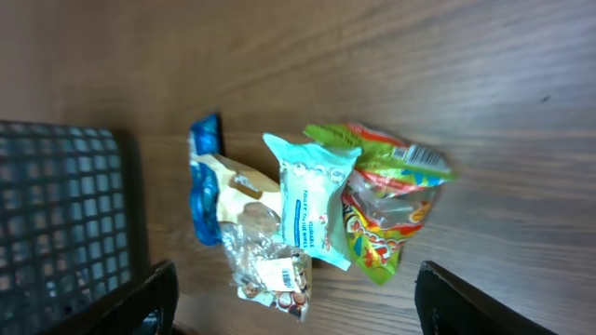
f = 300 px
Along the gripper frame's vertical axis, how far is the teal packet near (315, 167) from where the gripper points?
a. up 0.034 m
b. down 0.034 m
b
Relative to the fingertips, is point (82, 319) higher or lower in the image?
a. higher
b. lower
b
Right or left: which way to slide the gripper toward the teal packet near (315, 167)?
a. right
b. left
a
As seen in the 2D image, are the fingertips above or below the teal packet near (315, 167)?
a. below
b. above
a
